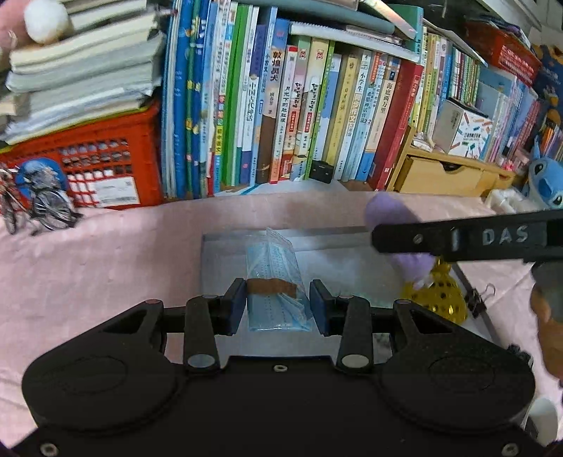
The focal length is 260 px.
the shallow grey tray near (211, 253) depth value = 26.8 cm
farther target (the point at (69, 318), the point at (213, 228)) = the point at (213, 228)
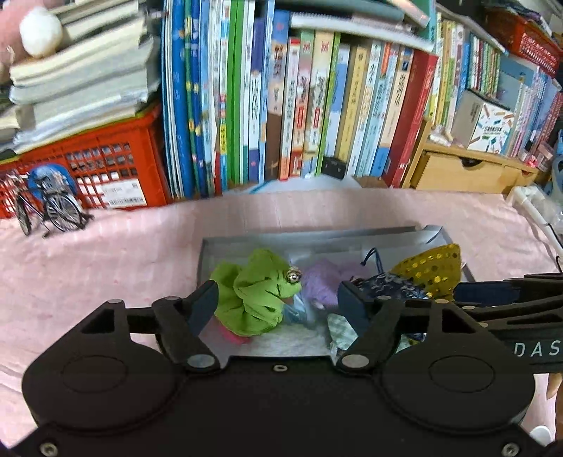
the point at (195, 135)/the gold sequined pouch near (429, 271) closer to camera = the gold sequined pouch near (429, 271)
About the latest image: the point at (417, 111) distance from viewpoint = 31.9 cm
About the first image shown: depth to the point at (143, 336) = 6.7 cm
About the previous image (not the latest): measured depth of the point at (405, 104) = 33.3 cm
